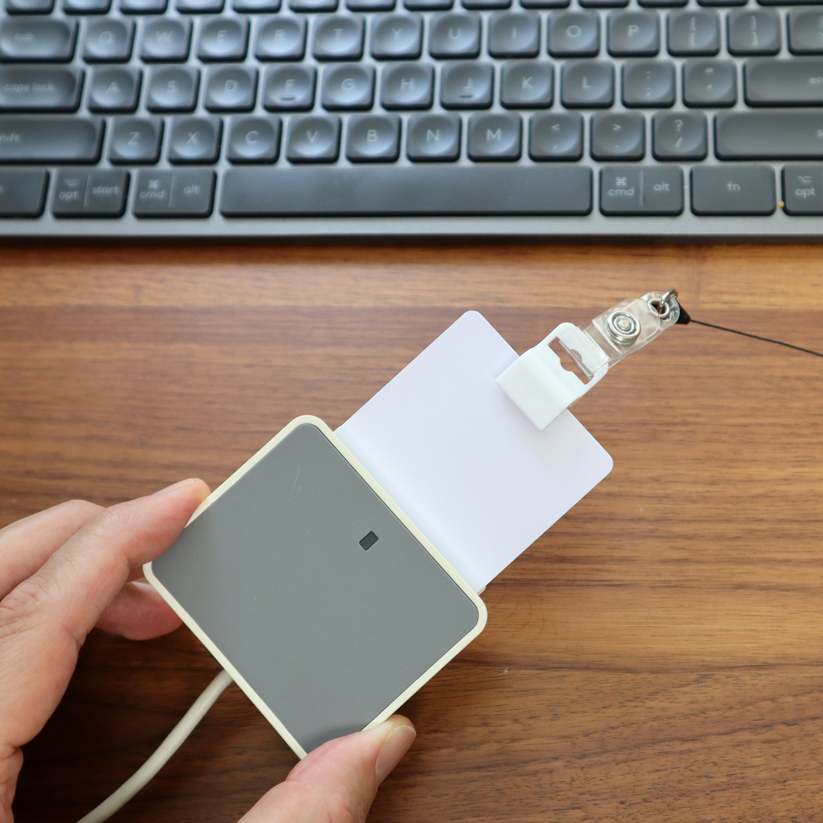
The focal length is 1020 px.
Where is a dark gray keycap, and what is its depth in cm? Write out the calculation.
Position in the image: (408, 191)
Edges: (224, 191), (589, 191)
Apparent size = 589 - 224 = 365 px
Actual size: about 11.3 cm
Depth = focal length * actual size / apparent size = 1020 * 11.3 / 365 = 31.6 cm
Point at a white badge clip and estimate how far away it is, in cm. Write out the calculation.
Position in the image: (588, 355)
Edges: (513, 401), (676, 295)
Apparent size = sqrt((676 - 513)^2 + (401 - 295)^2) = 194 px
Actual size: about 5.1 cm
Depth = focal length * actual size / apparent size = 1020 * 5.1 / 194 = 26.8 cm
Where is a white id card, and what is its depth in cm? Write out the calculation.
Position in the image: (472, 452)
Edges: (400, 373), (543, 531)
Apparent size = sqrt((543 - 400)^2 + (531 - 373)^2) = 213 px
Actual size: about 5.5 cm
Depth = focal length * actual size / apparent size = 1020 * 5.5 / 213 = 26.3 cm
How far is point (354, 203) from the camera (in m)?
0.317
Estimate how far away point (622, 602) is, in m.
0.292
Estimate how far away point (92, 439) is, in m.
0.314
